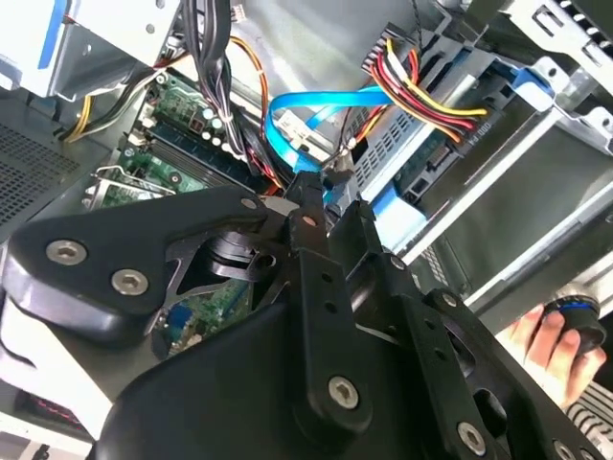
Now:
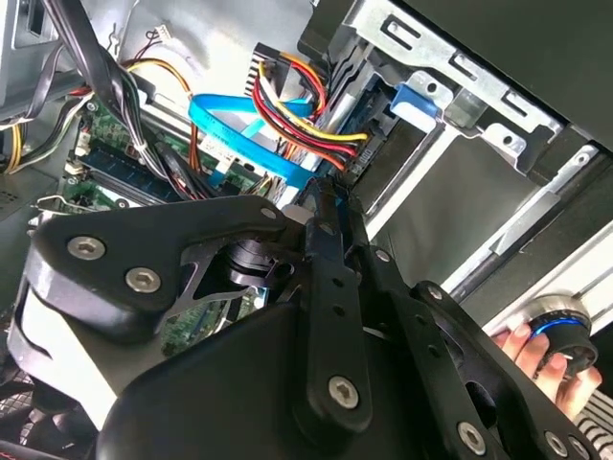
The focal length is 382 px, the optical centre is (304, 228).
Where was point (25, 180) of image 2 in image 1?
[79, 150]
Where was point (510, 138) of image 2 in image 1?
[607, 120]
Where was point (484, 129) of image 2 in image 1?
[585, 113]
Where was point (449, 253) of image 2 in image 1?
[512, 229]
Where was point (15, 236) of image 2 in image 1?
[72, 202]
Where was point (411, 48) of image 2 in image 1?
[553, 35]
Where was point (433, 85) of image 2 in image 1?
[554, 70]
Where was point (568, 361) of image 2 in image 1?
[580, 339]
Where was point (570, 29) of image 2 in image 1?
out of view
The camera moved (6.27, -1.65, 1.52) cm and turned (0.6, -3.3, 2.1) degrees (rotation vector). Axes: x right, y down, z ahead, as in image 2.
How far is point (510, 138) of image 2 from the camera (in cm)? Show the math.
Match in image 1: (607, 120)
Lens distortion: small
Corrected for the turn = (607, 120) rotated by (-0.6, 3.3, -2.1) degrees = (639, 107)
Shift in x = 639 - 510 = 129 px
Pixels from centre = 639 - 304 = 335 px
Depth = (focal length * move right - pixels from centre * move ahead) / shift = (382 * 6.27 - 335 * 1.52) / 129 = (2395.14 - 509.2) / 129 = 1885.94 / 129 = 14.6 cm
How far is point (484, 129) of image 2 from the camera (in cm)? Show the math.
Match in image 1: (585, 113)
Lens distortion: small
Corrected for the turn = (585, 113) rotated by (-0.6, 3.3, -2.1) degrees = (615, 101)
Shift in x = 615 - 484 = 131 px
Pixels from centre = 615 - 304 = 311 px
Depth = (focal length * move right - pixels from centre * move ahead) / shift = (382 * 6.27 - 311 * 1.52) / 131 = (2395.14 - 472.72) / 131 = 1922.42 / 131 = 14.7 cm
